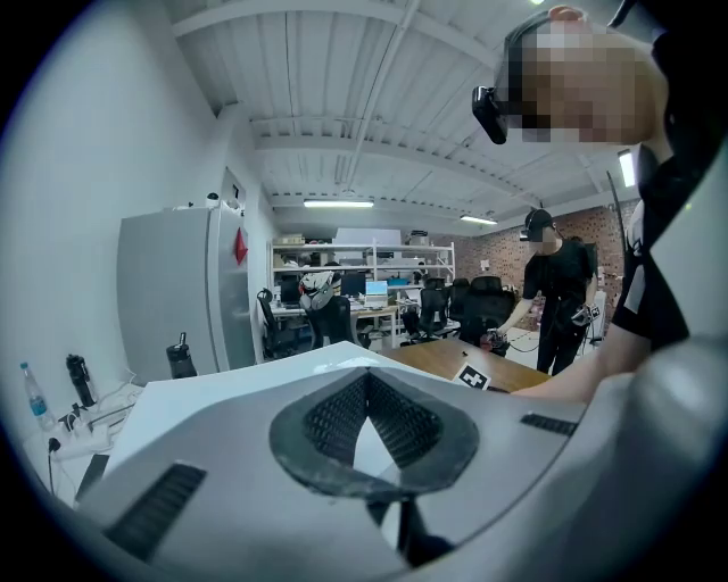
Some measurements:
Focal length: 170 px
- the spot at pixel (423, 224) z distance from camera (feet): 13.3
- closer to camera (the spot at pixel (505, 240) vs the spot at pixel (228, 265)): spot at pixel (228, 265)
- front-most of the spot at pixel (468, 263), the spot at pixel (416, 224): spot at pixel (416, 224)
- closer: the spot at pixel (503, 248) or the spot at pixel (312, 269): spot at pixel (312, 269)
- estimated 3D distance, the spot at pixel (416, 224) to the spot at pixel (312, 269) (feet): 8.9
